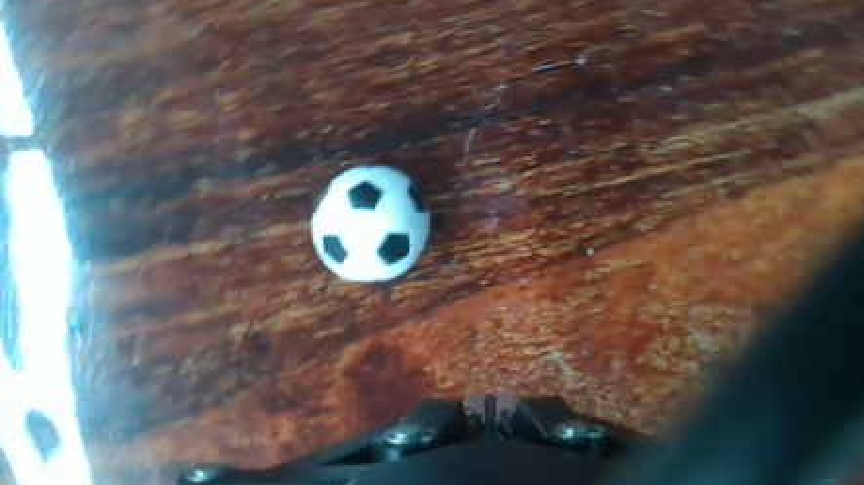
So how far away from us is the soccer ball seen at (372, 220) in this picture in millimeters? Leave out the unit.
259
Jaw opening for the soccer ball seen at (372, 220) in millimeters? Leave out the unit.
35
